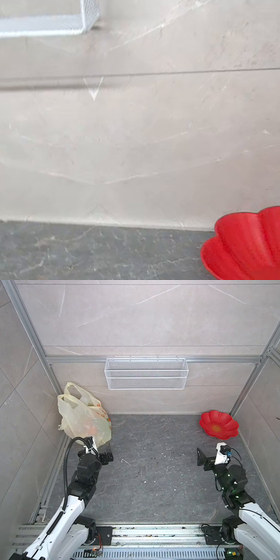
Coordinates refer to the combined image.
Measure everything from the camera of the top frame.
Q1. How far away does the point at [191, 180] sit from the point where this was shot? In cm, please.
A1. In camera coordinates, the point at [191, 180] has a depth of 57.5 cm.

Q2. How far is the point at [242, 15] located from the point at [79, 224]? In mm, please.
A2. The 3D distance between the point at [242, 15] and the point at [79, 224] comes to 373 mm.

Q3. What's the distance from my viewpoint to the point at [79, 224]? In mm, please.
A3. The camera is separated from the point at [79, 224] by 569 mm.

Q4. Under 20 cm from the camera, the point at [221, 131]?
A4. No.

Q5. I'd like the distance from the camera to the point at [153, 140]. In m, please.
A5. The depth of the point at [153, 140] is 0.559 m.

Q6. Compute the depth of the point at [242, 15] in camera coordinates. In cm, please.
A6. The point at [242, 15] lies at roughly 50.6 cm from the camera.

